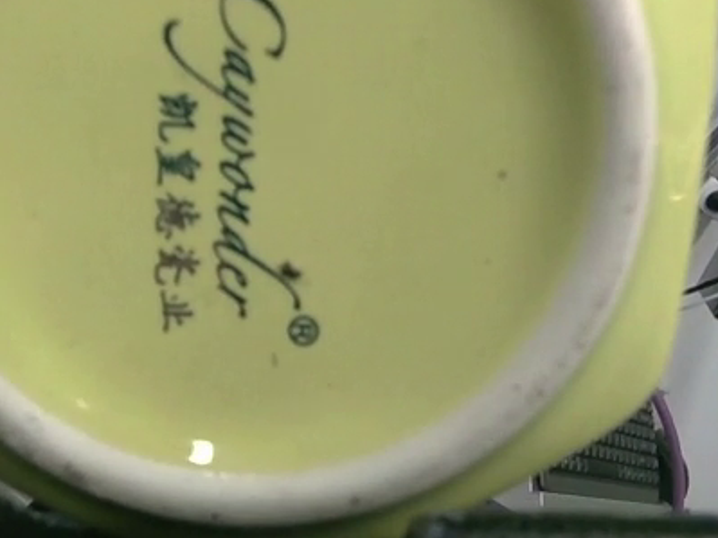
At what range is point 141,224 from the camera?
6.0cm

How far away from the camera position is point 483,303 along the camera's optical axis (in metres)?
0.062

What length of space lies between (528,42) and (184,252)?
3.5 cm

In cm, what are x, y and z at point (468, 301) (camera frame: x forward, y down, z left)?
(6.2, 0.3, -1.0)

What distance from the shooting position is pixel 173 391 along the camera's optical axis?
60 mm

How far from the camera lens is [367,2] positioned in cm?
6.0

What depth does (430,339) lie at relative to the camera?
62mm

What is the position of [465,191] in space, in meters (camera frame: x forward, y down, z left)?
(0.062, -0.007, -0.009)

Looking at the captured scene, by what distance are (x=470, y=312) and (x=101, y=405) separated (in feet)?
0.109

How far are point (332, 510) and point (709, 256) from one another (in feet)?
2.738

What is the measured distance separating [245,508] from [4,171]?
1.40 inches

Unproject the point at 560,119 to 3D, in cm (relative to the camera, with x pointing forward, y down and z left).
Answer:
(6.2, -1.3, -1.7)

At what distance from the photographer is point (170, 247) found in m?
0.060

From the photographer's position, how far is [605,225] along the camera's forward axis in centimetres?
6.2

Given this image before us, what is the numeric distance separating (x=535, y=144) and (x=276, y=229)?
0.024 meters

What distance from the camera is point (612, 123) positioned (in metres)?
0.062

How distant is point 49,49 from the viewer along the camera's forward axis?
59mm
